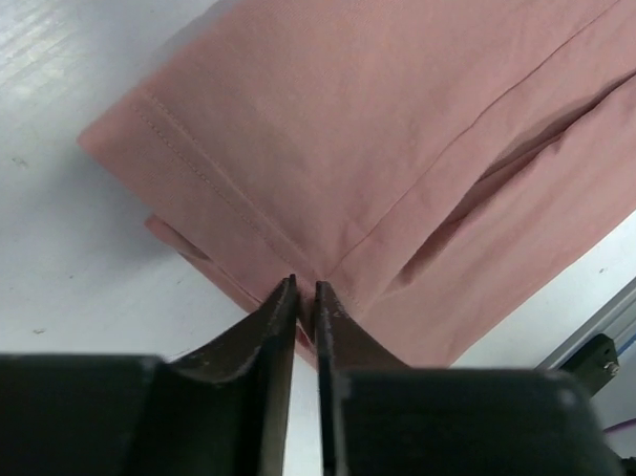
For alignment with the cloth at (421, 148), the direction of travel is right.
Counting only the direction the gripper points, the cloth is ahead of the jaw tips by 6.5 centimeters.
